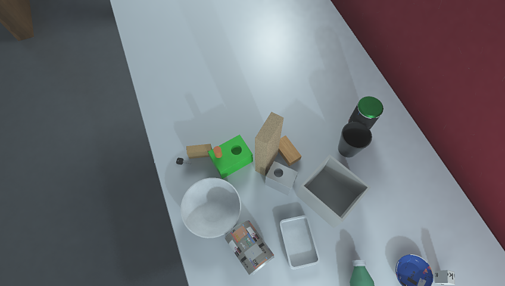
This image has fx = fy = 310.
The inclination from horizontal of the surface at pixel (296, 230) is 0 deg.
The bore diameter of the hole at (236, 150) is 1.1 inches.
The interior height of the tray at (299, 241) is 0.6 inches.
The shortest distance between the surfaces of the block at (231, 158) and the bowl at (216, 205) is 0.6 inches.
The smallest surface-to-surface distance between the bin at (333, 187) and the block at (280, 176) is 0.8 inches.
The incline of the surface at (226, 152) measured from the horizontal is 0 deg.
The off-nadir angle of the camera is 25 deg.
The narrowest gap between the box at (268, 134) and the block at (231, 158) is 0.7 inches.
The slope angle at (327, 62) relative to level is 0 deg.
